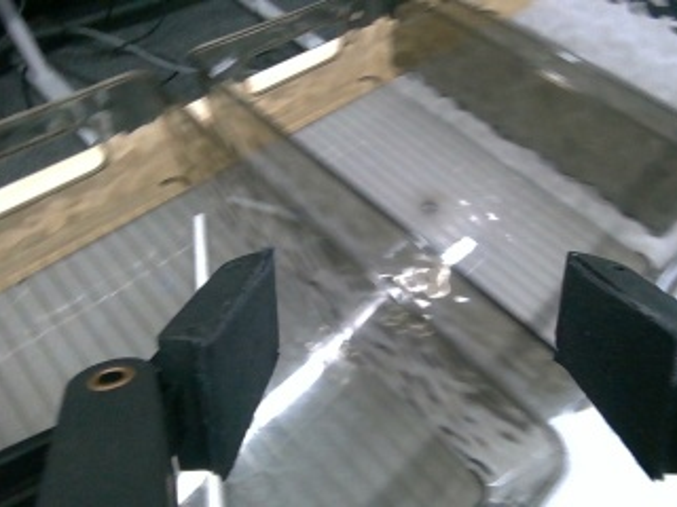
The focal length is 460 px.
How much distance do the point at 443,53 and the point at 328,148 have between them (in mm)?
104

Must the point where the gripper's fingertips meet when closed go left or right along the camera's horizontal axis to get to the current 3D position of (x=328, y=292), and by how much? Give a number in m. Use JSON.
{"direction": "left", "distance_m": 0.024}

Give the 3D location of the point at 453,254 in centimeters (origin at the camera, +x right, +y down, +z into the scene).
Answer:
(7.1, 0.1, 27.6)

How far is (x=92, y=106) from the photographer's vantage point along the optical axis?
0.797 ft

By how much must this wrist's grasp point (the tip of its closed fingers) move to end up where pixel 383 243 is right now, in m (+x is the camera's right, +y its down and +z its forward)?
(0.001, -0.012, 0.095)

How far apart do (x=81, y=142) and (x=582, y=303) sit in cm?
27.0

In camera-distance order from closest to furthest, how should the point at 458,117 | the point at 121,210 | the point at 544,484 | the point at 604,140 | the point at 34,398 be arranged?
the point at 544,484, the point at 34,398, the point at 604,140, the point at 121,210, the point at 458,117

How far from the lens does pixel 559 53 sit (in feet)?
0.909

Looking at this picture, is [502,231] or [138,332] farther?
[502,231]

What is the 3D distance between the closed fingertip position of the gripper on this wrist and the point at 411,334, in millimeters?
78

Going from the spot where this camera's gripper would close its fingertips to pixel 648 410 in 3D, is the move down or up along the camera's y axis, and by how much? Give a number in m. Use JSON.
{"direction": "down", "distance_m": 0.018}

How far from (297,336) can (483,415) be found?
0.105 m

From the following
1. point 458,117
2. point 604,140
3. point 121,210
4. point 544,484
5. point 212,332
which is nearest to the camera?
point 212,332

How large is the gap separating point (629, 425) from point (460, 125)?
0.296m

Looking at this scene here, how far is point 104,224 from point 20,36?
4.676 ft

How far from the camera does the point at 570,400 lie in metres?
0.172

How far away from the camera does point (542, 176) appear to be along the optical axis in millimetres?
309

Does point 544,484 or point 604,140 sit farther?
point 604,140

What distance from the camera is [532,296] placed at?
0.260m

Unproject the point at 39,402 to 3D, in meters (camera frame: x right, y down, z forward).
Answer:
(-0.139, 0.070, 0.226)

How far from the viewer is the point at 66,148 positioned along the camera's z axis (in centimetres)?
26.4

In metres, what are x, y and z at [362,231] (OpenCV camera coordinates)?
(0.012, -0.010, 0.214)

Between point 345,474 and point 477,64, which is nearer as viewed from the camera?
point 345,474

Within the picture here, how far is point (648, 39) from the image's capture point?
1.170 ft

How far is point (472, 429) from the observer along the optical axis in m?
0.191

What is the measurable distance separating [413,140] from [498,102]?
64 millimetres

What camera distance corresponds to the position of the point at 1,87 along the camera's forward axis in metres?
1.444
